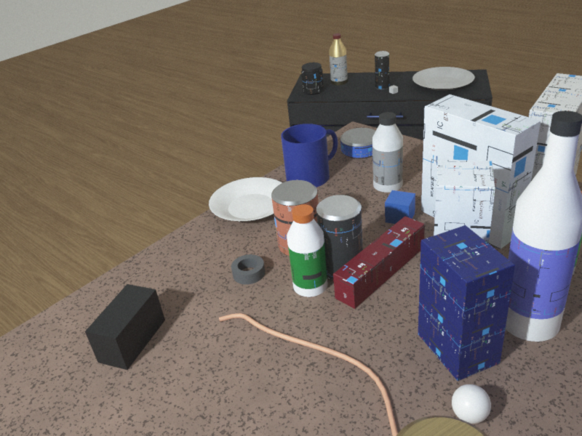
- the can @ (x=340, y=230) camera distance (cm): 81.9
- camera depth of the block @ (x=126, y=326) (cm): 75.7
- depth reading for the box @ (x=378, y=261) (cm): 83.2
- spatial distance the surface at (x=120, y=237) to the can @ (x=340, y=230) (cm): 173.2
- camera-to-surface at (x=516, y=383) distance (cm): 69.2
